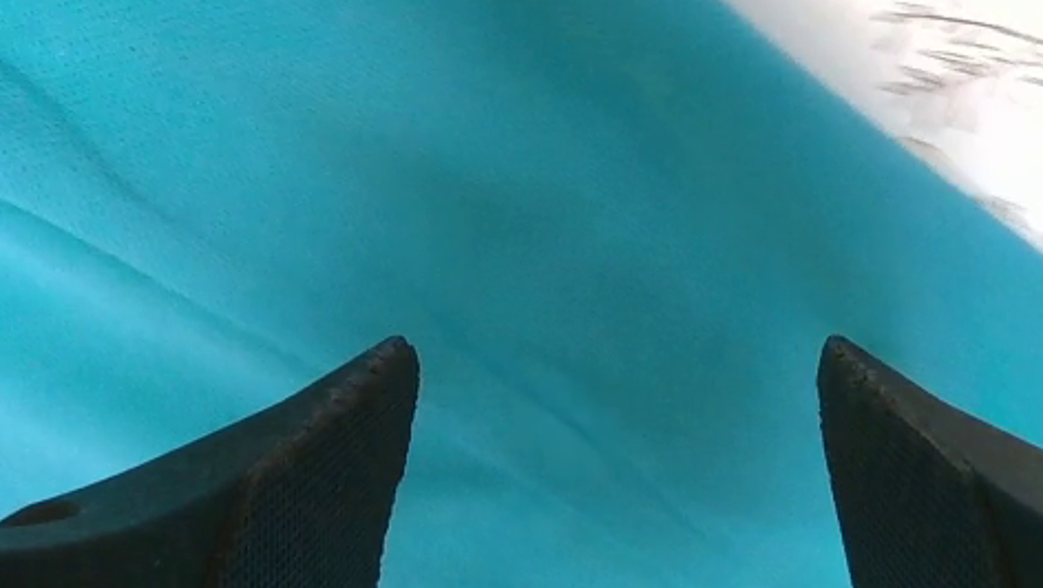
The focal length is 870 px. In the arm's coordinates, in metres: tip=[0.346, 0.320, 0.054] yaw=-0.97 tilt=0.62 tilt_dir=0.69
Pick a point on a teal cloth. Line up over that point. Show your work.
Teal cloth: pixel (299, 80)
Where the gripper would land: (625, 303)
Error right in the picture ≈ -0.063 m
Error up in the picture ≈ 0.046 m
Picture right, in the arm's axes = (cos(yaw), sin(yaw)) = (cos(-0.97), sin(-0.97)) = (0.565, -0.825)
Picture up, in the arm's axes = (-sin(yaw), cos(yaw)) = (0.825, 0.565)
Move = error right × picture right + error up × picture up = -0.063 × (0.565, -0.825) + 0.046 × (0.825, 0.565) = (0.002, 0.078) m
Goal = tip + move = (0.346, 0.320) + (0.002, 0.078) = (0.348, 0.398) m
Length of the move = √(0.002² + 0.078²) = 0.078 m
Lined up to begin with (within 0.02 m)? 0.078 ≥ 0.02, so no
